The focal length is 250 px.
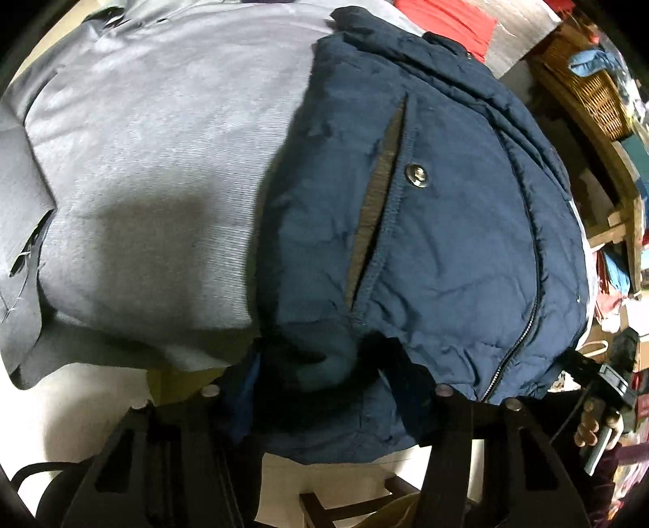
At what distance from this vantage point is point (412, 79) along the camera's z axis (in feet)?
0.430

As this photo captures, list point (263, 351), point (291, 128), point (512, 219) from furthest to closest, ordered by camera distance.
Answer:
1. point (512, 219)
2. point (291, 128)
3. point (263, 351)

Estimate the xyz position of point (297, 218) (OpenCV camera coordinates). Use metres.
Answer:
(-0.012, -0.025, 0.105)

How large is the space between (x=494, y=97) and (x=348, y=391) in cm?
24.4

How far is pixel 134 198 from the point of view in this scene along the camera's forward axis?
0.098 meters

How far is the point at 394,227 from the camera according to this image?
0.121m

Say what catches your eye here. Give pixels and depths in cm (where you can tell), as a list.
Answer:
- light grey woven cloth (154, 170): 10.5 cm
- wicker basket (587, 94)
- slanted pocket slit (374, 227): 12.0 cm
- zip (538, 285)
- metal snap button (416, 177): 12.7 cm
- wooden shelf (620, 170)

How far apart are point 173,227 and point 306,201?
0.219 ft

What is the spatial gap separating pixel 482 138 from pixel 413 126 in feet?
0.228

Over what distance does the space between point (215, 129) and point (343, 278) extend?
11.3cm

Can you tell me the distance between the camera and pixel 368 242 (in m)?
0.119

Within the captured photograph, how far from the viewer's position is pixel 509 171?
15.5cm

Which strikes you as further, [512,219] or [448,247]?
[512,219]

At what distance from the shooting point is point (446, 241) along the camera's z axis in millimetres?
127

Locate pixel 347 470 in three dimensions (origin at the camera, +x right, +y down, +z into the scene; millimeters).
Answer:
(66, 560, 566)

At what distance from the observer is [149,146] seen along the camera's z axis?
10.5cm

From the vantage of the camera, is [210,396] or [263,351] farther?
[263,351]

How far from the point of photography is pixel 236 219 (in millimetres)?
115
